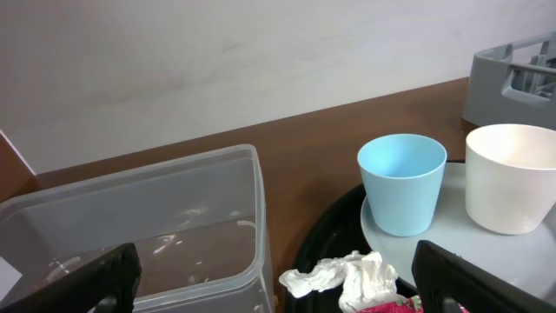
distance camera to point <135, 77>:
0.556 meters
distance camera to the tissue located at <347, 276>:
0.244 meters
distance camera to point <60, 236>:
0.366 meters
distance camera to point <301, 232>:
0.328 meters
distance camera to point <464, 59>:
0.591 meters
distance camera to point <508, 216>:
0.248 meters
